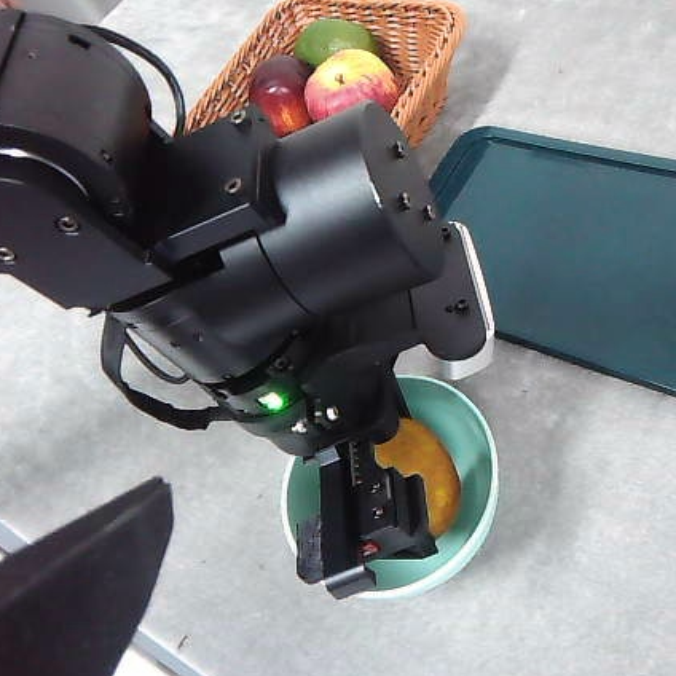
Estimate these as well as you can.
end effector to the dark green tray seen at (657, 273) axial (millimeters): 331
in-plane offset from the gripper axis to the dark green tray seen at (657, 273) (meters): 0.140 right, 0.061 down
